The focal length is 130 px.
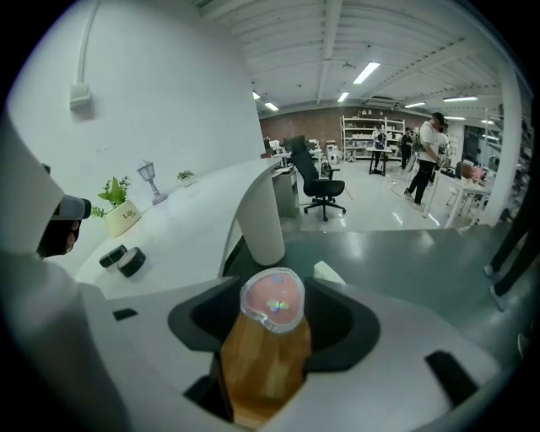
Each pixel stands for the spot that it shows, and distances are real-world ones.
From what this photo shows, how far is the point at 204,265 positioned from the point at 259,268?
92.6 centimetres

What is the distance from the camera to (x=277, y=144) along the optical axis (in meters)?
4.033

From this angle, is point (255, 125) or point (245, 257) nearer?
point (245, 257)

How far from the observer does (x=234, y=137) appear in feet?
3.705

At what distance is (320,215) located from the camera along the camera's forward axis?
6.301ft

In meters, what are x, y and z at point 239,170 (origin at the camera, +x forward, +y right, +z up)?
(0.593, -0.165, 0.215)

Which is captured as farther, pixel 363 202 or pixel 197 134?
pixel 363 202

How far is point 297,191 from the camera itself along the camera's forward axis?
6.543 feet

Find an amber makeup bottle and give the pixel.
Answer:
(263, 364)

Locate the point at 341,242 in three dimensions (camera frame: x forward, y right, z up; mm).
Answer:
(1064, 619, -252)

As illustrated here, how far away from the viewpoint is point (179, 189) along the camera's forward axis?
55.9 centimetres

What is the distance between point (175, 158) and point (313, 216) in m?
1.830

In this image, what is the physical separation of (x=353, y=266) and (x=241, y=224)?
34.23 inches

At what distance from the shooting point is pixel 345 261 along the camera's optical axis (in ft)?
2.907

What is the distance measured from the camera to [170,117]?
0.503 m

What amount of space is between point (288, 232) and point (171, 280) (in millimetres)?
1256

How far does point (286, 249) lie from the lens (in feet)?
3.685

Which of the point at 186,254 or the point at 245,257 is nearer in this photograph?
the point at 186,254
